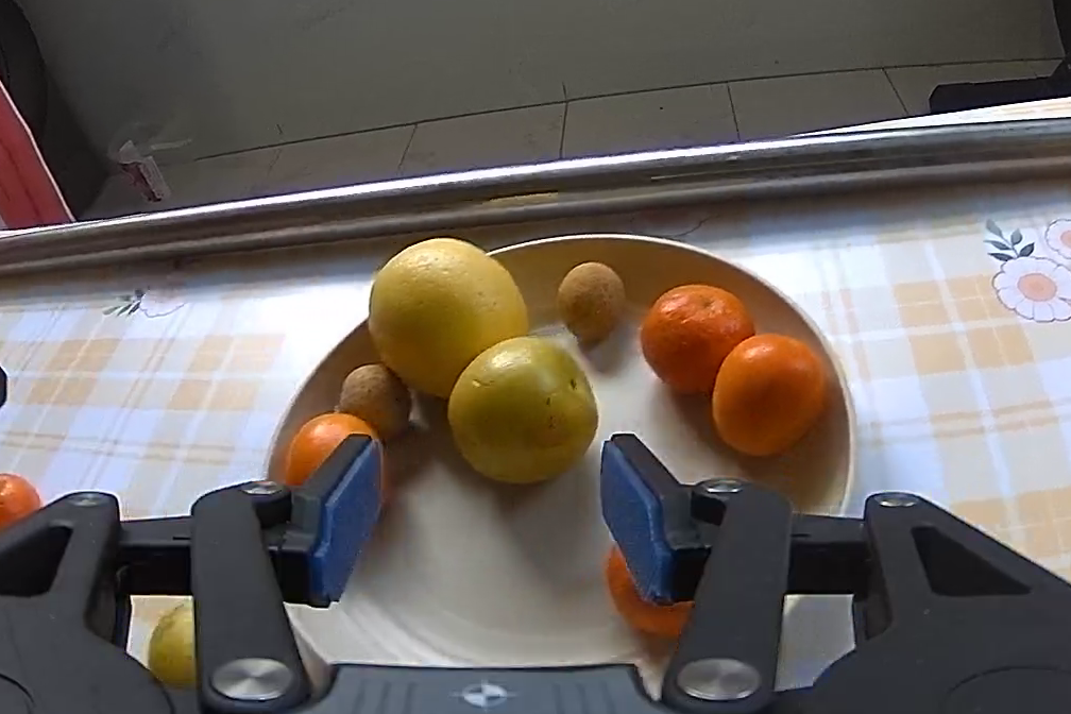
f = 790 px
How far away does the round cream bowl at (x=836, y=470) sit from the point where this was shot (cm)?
From where the picture was taken, the round cream bowl at (x=836, y=470) is about 21.0 cm away.
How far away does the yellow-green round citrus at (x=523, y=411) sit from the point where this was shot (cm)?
From where the picture was taken, the yellow-green round citrus at (x=523, y=411) is about 23.4 cm away.
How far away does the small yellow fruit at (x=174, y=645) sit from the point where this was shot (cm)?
From where the picture was taken, the small yellow fruit at (x=174, y=645) is about 19.7 cm away.
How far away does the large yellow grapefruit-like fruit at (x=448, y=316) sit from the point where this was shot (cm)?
From where the picture was taken, the large yellow grapefruit-like fruit at (x=448, y=316) is about 27.0 cm away.
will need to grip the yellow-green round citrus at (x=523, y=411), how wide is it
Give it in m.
The span of the yellow-green round citrus at (x=523, y=411) from edge to edge is 0.047 m.
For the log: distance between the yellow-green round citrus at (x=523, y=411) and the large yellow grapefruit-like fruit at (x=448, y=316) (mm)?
Measured in 3D, the distance from the yellow-green round citrus at (x=523, y=411) to the large yellow grapefruit-like fruit at (x=448, y=316) is 50 mm.
